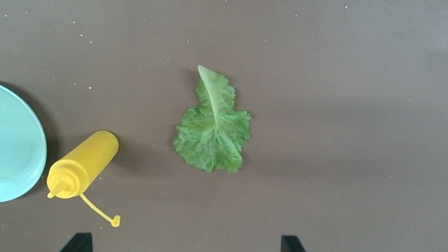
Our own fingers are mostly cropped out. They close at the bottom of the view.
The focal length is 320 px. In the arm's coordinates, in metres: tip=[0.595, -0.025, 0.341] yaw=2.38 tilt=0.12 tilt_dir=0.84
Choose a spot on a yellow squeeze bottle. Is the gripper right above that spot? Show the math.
Yellow squeeze bottle: at (73, 173)
Where the gripper would land: (200, 113)
Offset right in the image ≈ -0.143 m
Offset up in the image ≈ -0.040 m
Image right, in the arm's axes = (cos(yaw), sin(yaw)) = (cos(2.38), sin(2.38)) = (-0.724, 0.690)
Image up, in the arm's axes = (-sin(yaw), cos(yaw)) = (-0.690, -0.724)
Move = offset right × image right + offset up × image up = -0.143 × (-0.724, 0.690) + (-0.040) × (-0.690, -0.724) = (0.131, -0.070) m
Target = tip + move = (0.595, -0.025) + (0.131, -0.070) = (0.726, -0.095) m
Distance to move = √(0.131² + (-0.070)²) = 0.149 m
Lined up (within 0.02 m)? 0.149 ≥ 0.02, so no
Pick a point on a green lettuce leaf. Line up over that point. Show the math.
Green lettuce leaf: at (213, 130)
Where the gripper would land: (200, 113)
Offset right in the image ≈ 0.019 m
Offset up in the image ≈ -0.023 m
Image right, in the arm's axes = (cos(yaw), sin(yaw)) = (cos(2.38), sin(2.38)) = (-0.724, 0.690)
Image up, in the arm's axes = (-sin(yaw), cos(yaw)) = (-0.690, -0.724)
Move = offset right × image right + offset up × image up = 0.019 × (-0.724, 0.690) + (-0.023) × (-0.690, -0.724) = (0.002, 0.030) m
Target = tip + move = (0.595, -0.025) + (0.002, 0.030) = (0.597, 0.005) m
Distance to move = √(0.002² + 0.030²) = 0.030 m
Lined up before the move (within 0.02 m)? 0.030 ≥ 0.02, so no
